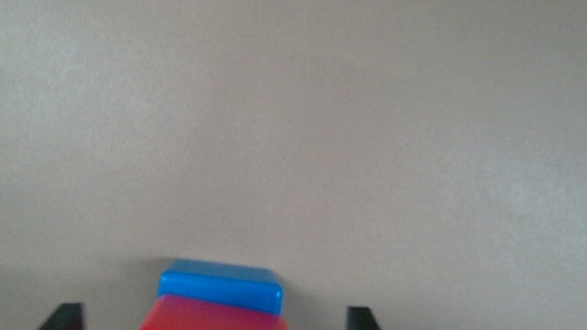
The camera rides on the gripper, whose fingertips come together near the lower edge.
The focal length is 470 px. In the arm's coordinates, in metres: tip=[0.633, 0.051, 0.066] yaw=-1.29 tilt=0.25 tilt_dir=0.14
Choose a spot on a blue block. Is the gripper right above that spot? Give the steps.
Blue block: at (241, 286)
Spot straight below the gripper: (220, 320)
Offset right in the image: about 0.008 m
Offset up in the image: about 0.008 m
Image right, in the arm's axes = (cos(yaw), sin(yaw)) = (cos(-1.29), sin(-1.29)) = (0.277, -0.961)
Image up, in the arm's axes = (-sin(yaw), cos(yaw)) = (0.961, 0.277)
Move = offset right * image right + offset up * image up = 0.008 * (0.277, -0.961) + 0.008 * (0.961, 0.277) = (0.010, -0.005) m
Target = tip + move = (0.633, 0.051) + (0.010, -0.005) = (0.643, 0.046) m
Distance to move = sqrt(0.010^2 + (-0.005)^2) = 0.011 m
Lined up (within 0.02 m)? 0.011 < 0.02, so yes
